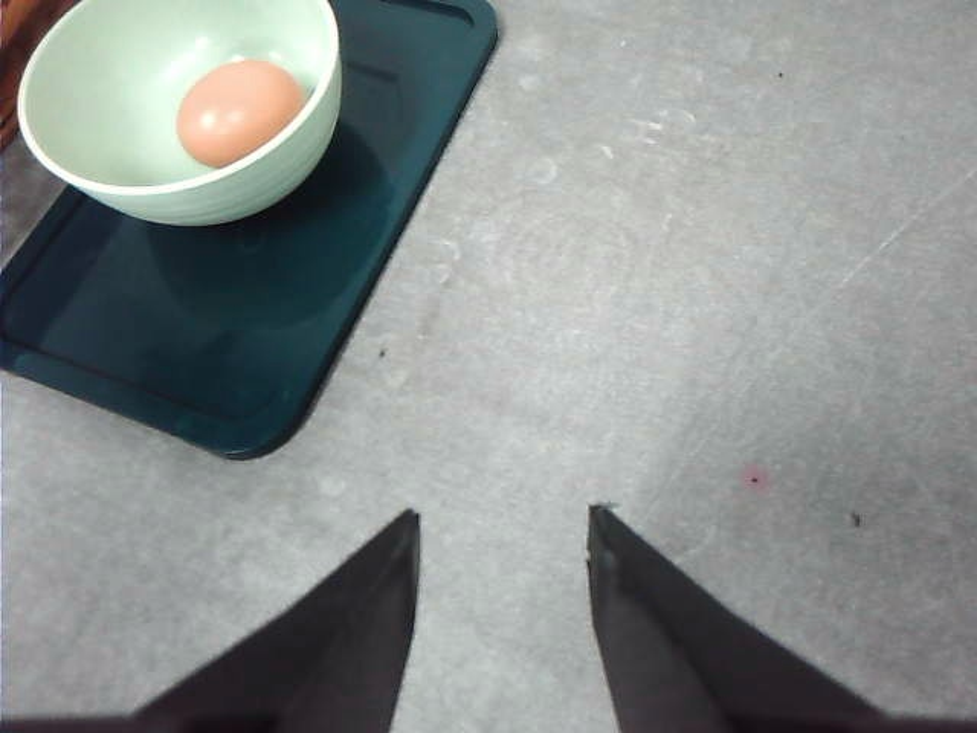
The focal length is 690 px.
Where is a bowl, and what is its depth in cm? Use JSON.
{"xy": [107, 83], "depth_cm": 30.8}
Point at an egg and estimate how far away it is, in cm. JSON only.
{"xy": [249, 98], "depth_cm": 29.7}
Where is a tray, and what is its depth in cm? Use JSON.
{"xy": [205, 332], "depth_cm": 30.0}
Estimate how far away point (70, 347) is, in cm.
30.1
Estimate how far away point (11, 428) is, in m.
0.292
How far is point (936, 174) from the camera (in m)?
0.312
